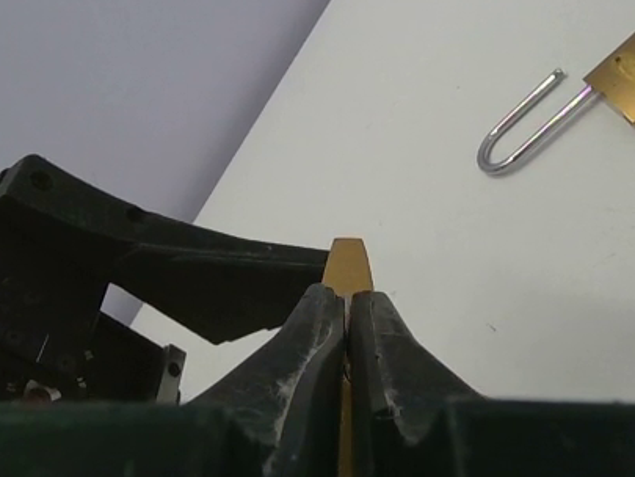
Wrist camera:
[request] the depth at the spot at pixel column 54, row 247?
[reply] 20.9 centimeters.
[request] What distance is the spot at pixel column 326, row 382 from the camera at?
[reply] 8.9 centimeters.
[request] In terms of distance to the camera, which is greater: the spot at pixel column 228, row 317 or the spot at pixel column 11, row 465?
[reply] The spot at pixel column 228, row 317.
